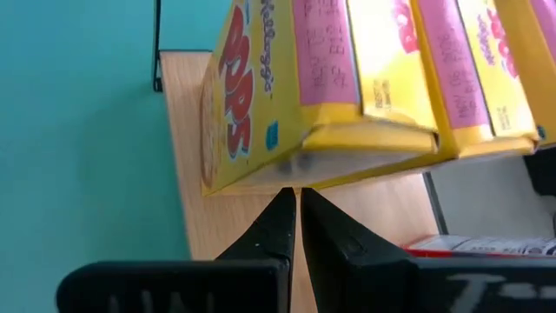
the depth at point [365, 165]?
Close to 8.4 cm.
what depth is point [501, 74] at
I'd estimate 8.7 cm.
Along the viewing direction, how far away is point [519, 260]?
About 3.7 cm.
